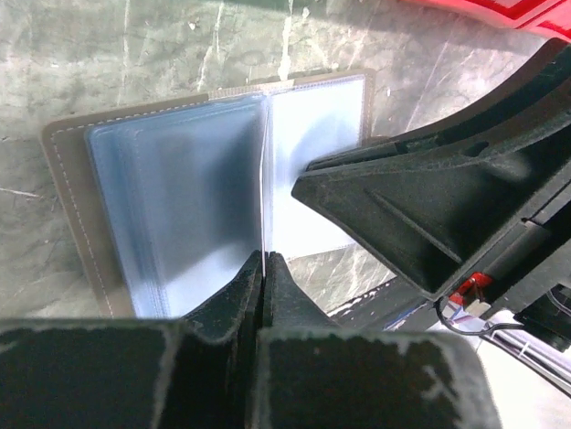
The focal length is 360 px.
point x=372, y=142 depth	22.2 centimeters
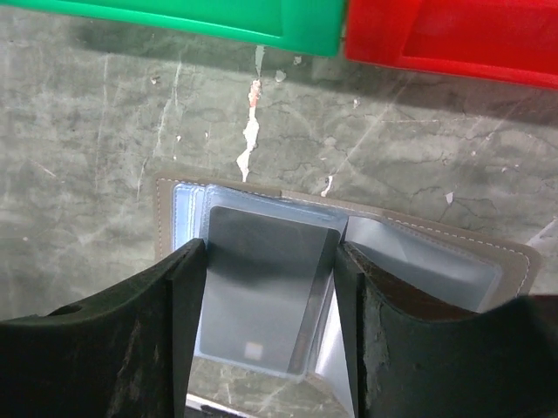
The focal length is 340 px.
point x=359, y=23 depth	8.1 centimeters
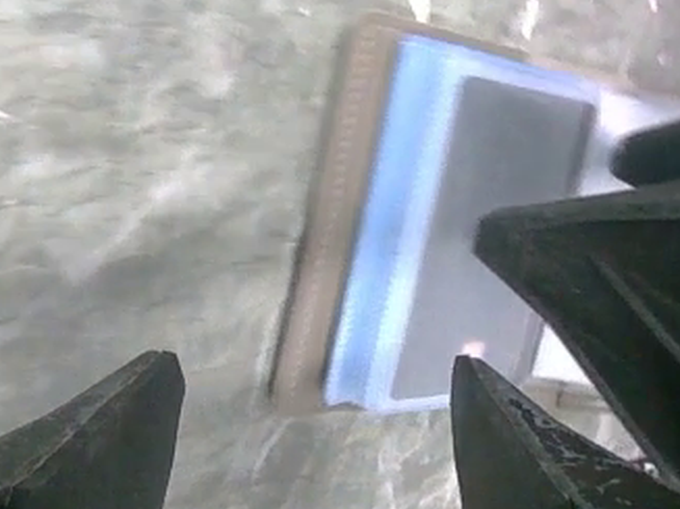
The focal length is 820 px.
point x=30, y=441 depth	10.0 centimeters
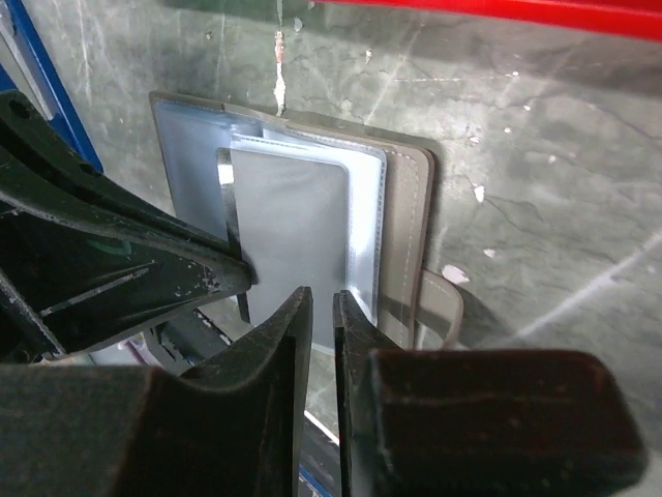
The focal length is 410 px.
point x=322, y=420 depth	22.8 centimeters
